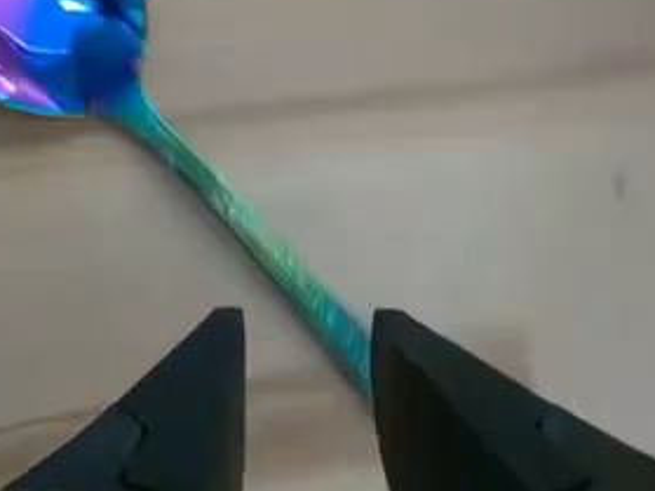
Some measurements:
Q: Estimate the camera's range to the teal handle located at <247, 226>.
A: 159 mm
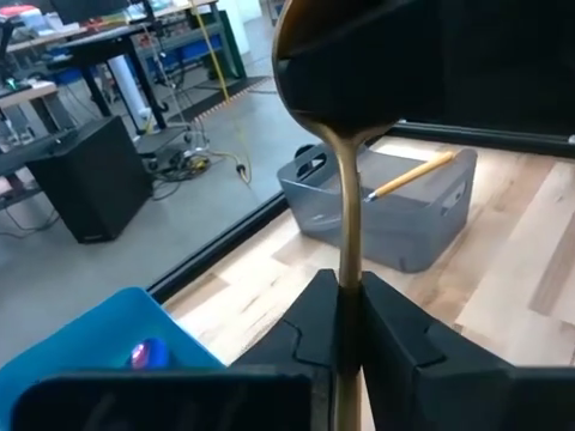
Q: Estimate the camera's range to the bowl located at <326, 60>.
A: 87 mm
